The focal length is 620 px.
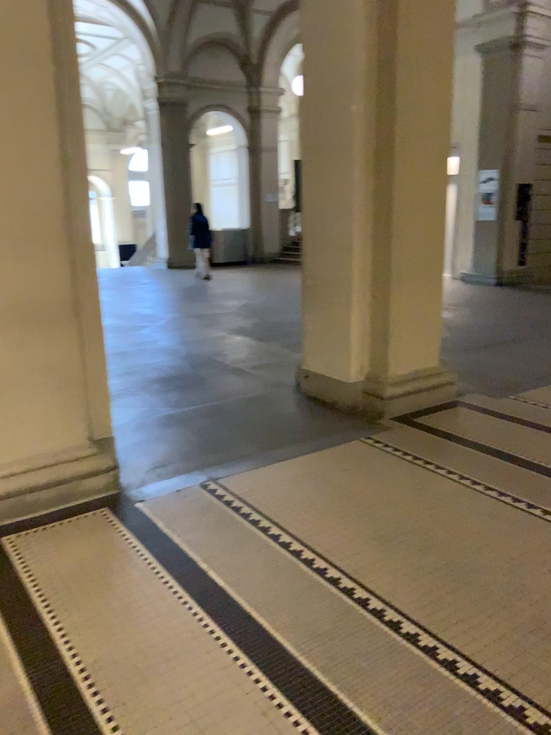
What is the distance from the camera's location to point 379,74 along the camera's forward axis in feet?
13.0

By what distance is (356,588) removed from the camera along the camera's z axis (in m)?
2.32

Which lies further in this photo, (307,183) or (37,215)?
(307,183)

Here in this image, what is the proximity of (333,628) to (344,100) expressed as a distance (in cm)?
329

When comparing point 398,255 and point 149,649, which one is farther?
point 398,255

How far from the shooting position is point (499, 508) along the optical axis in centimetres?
293

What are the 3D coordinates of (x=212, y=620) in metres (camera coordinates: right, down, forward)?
(-0.22, 0.89, 2.14)

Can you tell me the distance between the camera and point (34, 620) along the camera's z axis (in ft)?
7.11

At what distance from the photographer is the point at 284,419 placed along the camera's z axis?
169 inches

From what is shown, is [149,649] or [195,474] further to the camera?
[195,474]

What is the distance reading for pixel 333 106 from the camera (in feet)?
13.5

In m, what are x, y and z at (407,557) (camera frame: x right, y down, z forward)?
(0.53, 0.78, 2.51)

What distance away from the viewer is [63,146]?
2.84 meters

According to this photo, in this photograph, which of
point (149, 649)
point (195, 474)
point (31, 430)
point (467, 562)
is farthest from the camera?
point (195, 474)

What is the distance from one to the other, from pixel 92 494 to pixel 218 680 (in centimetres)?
144

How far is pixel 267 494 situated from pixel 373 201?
2.15m

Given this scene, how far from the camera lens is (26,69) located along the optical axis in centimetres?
268

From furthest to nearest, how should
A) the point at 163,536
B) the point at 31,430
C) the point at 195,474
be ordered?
the point at 195,474 > the point at 31,430 > the point at 163,536

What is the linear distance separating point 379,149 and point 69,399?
8.34 ft

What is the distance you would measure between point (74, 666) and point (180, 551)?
0.71m

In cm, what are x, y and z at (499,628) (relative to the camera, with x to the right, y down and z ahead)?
(75, 89, 209)

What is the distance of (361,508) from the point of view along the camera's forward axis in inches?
116

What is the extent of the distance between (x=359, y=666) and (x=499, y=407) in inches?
112
